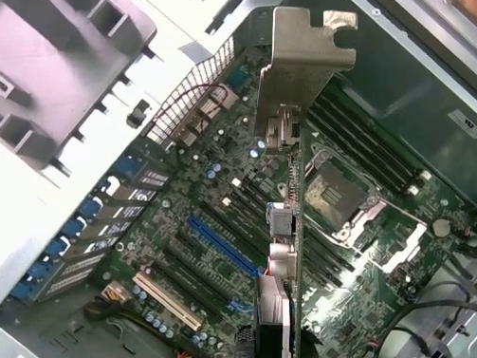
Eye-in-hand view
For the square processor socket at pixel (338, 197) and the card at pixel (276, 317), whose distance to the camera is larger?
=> the square processor socket
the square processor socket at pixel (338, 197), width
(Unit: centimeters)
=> 5.7 centimeters
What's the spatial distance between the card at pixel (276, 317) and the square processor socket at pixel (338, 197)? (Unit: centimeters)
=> 28.5 centimeters
